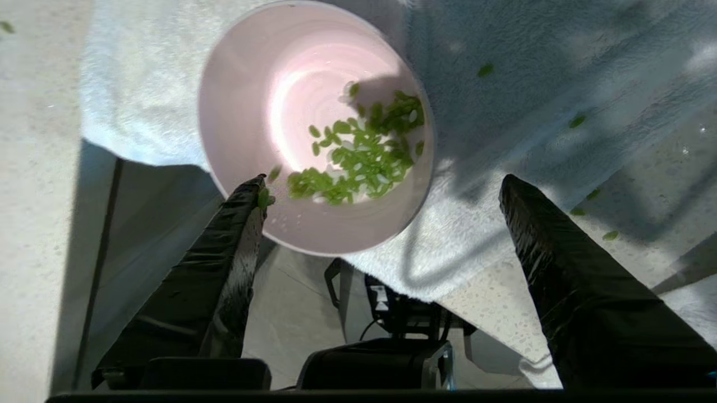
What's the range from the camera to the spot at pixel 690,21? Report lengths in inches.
5.8 inches.
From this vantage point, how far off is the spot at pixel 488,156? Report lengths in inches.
7.5 inches.
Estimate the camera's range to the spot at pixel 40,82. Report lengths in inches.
9.6 inches.
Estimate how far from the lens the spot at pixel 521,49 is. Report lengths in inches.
6.5 inches.
